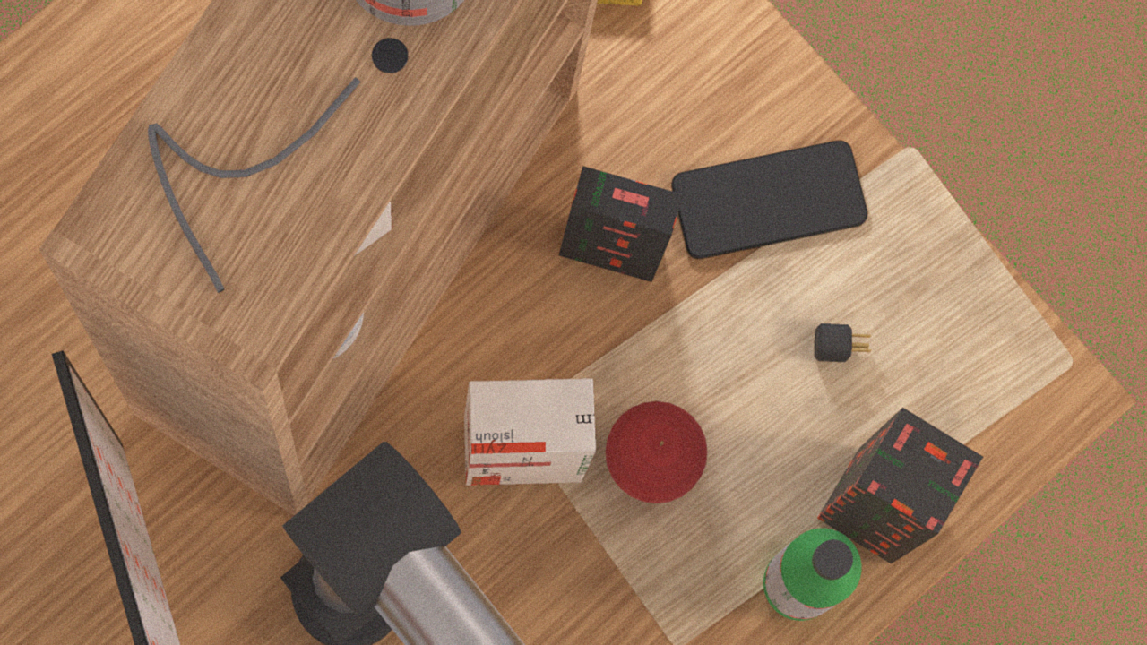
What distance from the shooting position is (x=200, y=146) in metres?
1.632

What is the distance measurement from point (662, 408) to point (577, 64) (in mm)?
292

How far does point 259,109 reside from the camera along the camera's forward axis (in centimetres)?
163.9

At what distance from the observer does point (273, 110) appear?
1640 millimetres

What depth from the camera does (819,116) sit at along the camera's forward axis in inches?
89.83

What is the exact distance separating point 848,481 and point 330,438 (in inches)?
16.90

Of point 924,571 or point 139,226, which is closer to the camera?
point 139,226

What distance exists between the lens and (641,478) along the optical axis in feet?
7.010

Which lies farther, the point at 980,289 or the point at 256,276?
the point at 980,289

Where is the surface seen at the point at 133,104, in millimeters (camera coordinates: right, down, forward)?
(-376, -186, 2244)

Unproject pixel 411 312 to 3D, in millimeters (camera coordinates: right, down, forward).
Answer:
(-136, -9, 2207)

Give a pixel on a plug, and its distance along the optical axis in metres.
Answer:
(837,342), 2.211 metres

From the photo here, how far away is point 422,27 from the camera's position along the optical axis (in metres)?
1.657

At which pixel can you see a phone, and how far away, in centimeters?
(770, 199), 225.3 centimeters

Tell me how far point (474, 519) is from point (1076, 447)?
1.693 ft

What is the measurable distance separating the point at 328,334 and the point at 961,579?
4.145 feet

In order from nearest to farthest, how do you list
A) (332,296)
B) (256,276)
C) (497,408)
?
1. (256,276)
2. (332,296)
3. (497,408)

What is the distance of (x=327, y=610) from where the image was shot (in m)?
2.033

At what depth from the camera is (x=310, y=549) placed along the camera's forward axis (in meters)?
1.506
